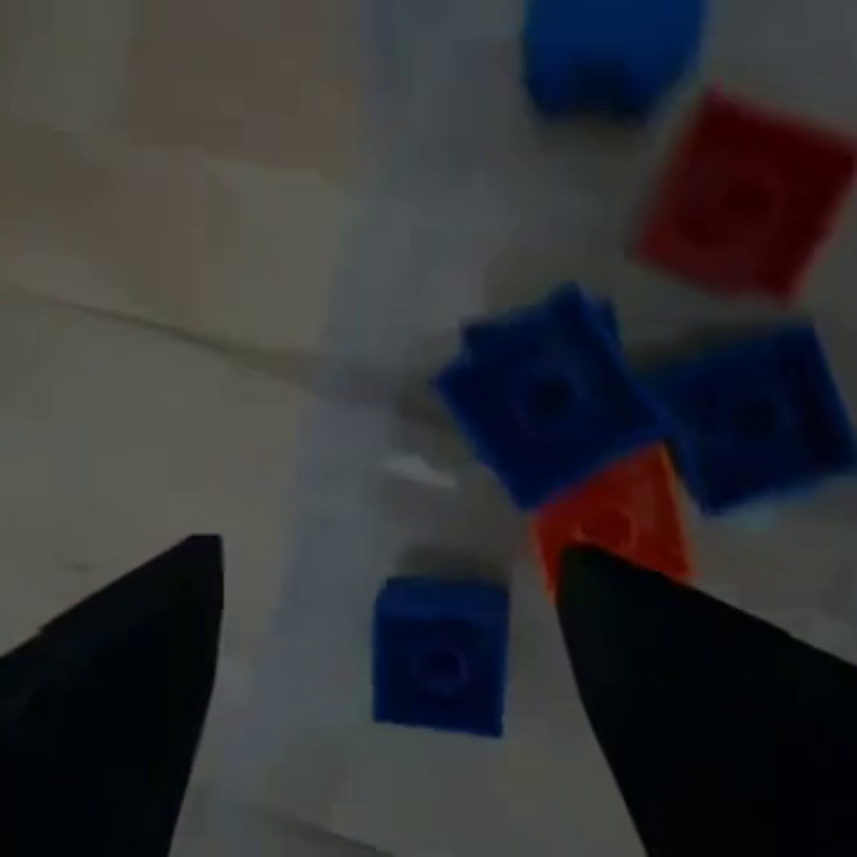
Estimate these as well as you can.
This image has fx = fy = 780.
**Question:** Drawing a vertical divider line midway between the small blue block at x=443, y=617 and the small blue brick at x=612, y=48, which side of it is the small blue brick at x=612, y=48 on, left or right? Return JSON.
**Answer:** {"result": "right"}

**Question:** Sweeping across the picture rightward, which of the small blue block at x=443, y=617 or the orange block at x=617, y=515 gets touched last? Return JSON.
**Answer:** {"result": "the orange block"}

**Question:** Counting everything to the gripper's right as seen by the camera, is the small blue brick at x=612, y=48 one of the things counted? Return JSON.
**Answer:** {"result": "yes"}

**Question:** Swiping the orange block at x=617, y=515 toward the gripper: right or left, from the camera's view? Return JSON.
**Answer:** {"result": "left"}

